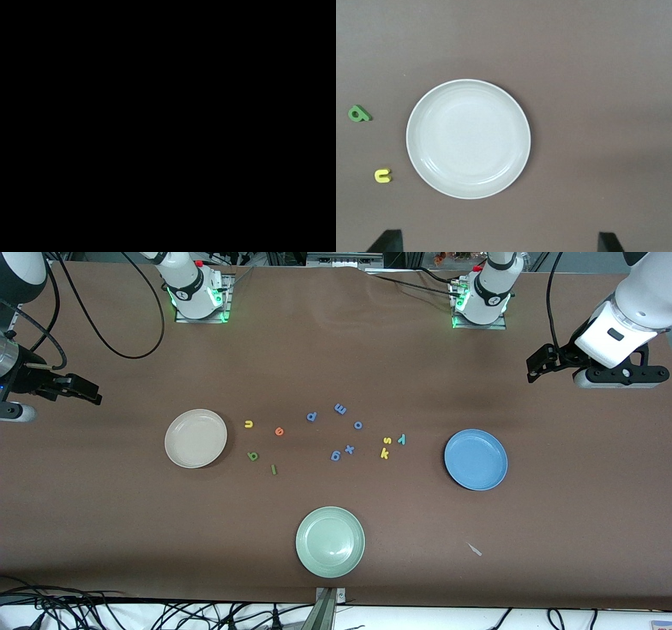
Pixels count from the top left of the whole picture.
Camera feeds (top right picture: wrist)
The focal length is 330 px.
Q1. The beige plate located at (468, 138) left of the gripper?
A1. yes

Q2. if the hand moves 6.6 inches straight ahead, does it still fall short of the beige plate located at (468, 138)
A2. yes

